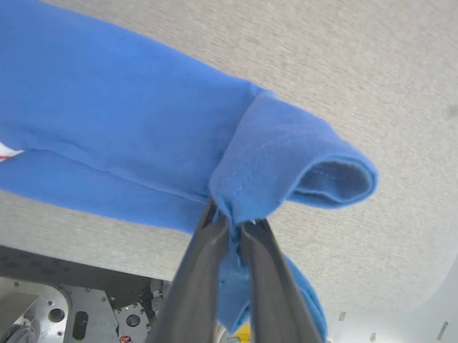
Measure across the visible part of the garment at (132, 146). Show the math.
True size ≈ 13.1 cm
Edge pixels: (113, 217), (161, 44)
Apparent size = √((161 − 113)² + (217 − 44)²) = 180 px
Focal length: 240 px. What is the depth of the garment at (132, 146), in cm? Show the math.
Distance = focal length × true size ÷ apparent size = 240 × 13.1 ÷ 180 = 17.5 cm
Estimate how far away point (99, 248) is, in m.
0.203
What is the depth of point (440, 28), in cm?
22.7
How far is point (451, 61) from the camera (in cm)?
23.6
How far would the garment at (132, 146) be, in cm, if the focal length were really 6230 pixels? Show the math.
Distance = focal length × true size ÷ apparent size = 6230 × 13.1 ÷ 180 = 453.4 cm
